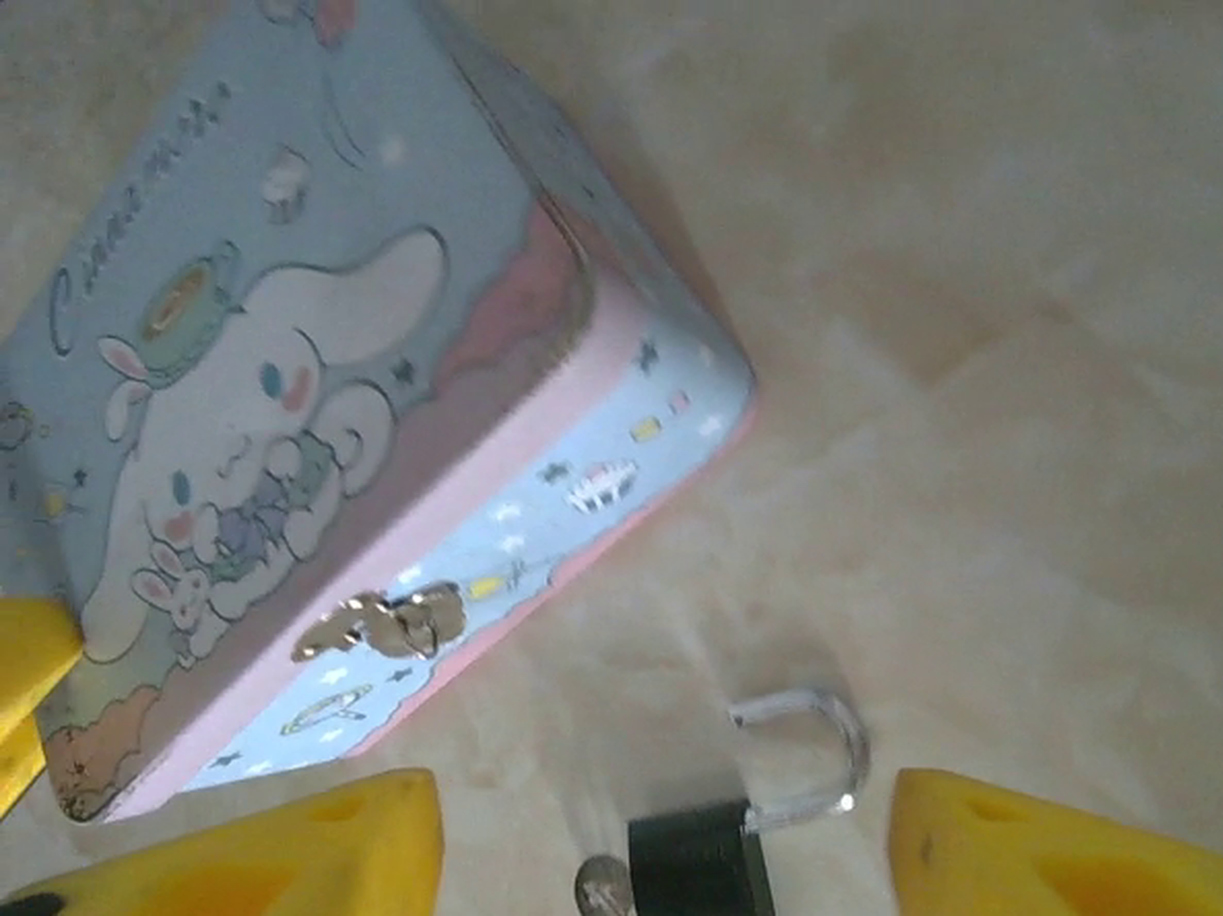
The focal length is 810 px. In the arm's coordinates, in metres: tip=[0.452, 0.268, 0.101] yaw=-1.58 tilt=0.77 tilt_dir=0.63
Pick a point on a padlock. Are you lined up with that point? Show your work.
Padlock: pixel (700, 881)
Spot straight below the gripper: (876, 723)
Offset right in the picture ≈ -0.036 m
Offset up in the picture ≈ -0.033 m
Picture right, in the arm's axes = (cos(yaw), sin(yaw)) = (cos(-1.58), sin(-1.58)) = (-0.009, -1.000)
Picture up, in the arm's axes = (-sin(yaw), cos(yaw)) = (1.000, -0.009)
Move = offset right × picture right + offset up × picture up = -0.036 × (-0.009, -1.000) + (-0.033) × (1.000, -0.009) = (-0.033, 0.036) m
Goal = tip + move = (0.452, 0.268) + (-0.033, 0.036) = (0.419, 0.304) m
Length of the move = √((-0.033)² + 0.036²) = 0.049 m
Lined up (within 0.02 m)? 0.049 ≥ 0.02, so no
